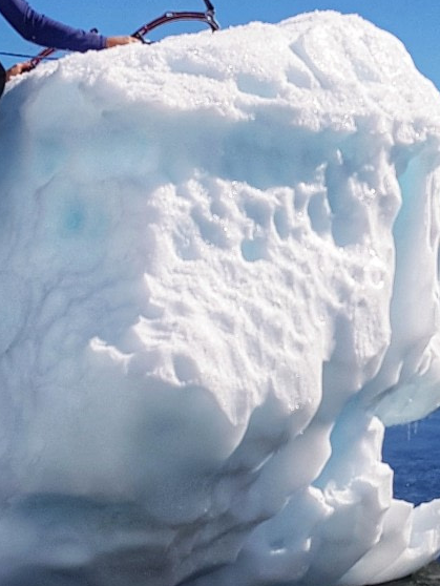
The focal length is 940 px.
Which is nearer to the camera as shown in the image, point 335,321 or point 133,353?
point 133,353

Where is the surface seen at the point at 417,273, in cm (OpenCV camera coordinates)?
(143, -14, 671)

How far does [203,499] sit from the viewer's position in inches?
207

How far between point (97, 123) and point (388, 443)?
761 centimetres

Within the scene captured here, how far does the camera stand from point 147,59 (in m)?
5.52

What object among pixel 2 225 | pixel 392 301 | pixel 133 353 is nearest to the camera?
pixel 133 353

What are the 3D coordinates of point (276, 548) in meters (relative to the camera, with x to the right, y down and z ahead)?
(0.37, 1.63, 6.11)

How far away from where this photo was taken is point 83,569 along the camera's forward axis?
536 centimetres

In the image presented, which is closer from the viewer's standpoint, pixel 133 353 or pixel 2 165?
pixel 133 353

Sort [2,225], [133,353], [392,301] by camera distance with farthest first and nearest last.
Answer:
[392,301]
[2,225]
[133,353]

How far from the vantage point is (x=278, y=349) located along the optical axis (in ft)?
17.1

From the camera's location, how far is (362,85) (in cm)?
614

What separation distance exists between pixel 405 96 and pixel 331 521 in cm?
297

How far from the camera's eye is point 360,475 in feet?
21.1

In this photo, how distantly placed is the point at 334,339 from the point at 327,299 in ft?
0.88

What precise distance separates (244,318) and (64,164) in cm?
139

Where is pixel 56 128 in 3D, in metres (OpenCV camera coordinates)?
(-0.94, -0.95, 5.41)

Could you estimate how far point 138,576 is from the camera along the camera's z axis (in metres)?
5.59

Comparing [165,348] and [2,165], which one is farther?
[2,165]

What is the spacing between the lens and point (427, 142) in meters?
6.64

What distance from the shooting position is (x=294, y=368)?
17.4ft

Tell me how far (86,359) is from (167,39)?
7.68 feet

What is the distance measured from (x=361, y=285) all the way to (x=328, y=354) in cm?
51
